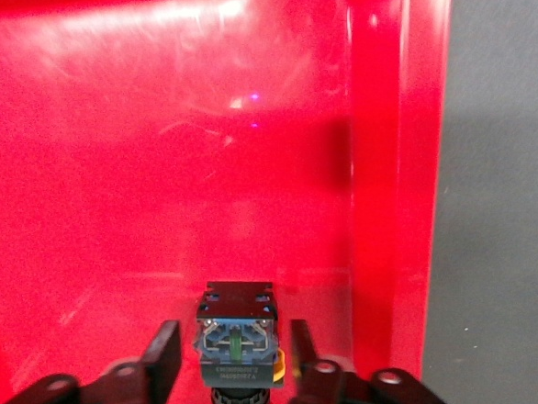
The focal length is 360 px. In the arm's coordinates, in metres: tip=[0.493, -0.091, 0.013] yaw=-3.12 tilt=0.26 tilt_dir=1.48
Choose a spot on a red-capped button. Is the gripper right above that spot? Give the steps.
Red-capped button: at (238, 317)
Going straight down, the gripper lands at: (235, 354)
Gap right in the picture ≈ 0.003 m
Gap up in the picture ≈ 0.025 m
Picture right, in the arm's axes = (cos(yaw), sin(yaw)) = (cos(-3.12), sin(-3.12)) = (-1.000, -0.022)
Picture up, in the arm's axes = (-sin(yaw), cos(yaw)) = (0.022, -1.000)
Move = gap right × picture right + gap up × picture up = 0.003 × (-1.000, -0.022) + 0.025 × (0.022, -1.000) = (-0.002, -0.025) m
New position = tip + move = (0.493, -0.091) + (-0.002, -0.025) = (0.491, -0.116) m
Length of the move = √((-0.002)² + (-0.025)²) = 0.025 m
Lined up (within 0.02 m)? 0.025 ≥ 0.02, so no
